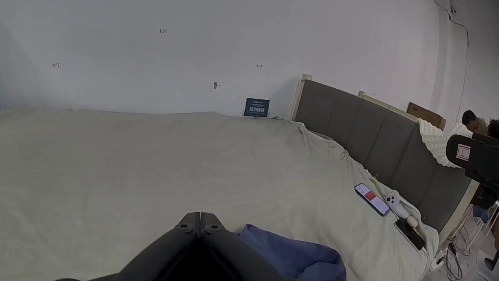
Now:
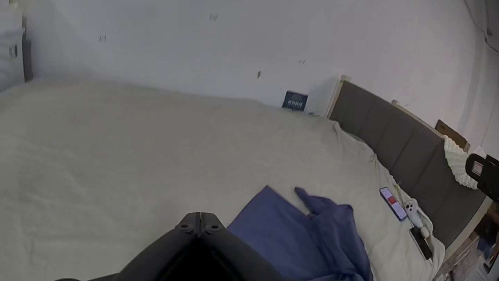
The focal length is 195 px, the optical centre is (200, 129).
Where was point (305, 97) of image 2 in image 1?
[266, 102]
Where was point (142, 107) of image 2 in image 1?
[94, 134]
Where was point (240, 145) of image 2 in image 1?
[194, 163]
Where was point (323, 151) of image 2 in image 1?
[288, 156]
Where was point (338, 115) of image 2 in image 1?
[303, 115]
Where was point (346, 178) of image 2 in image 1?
[316, 181]
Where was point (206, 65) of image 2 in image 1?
[160, 82]
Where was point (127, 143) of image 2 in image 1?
[75, 174]
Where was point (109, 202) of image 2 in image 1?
[56, 239]
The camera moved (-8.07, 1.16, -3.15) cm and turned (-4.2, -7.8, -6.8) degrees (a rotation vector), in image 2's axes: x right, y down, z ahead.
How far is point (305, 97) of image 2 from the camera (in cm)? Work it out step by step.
Match in image 1: (266, 102)
Lens distortion: too large to triangulate
Depth by eye ≈ 121.4 cm
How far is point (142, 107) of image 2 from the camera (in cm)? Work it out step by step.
Match in image 1: (94, 134)
Lens distortion: too large to triangulate
Depth by eye ≈ 79.7 cm
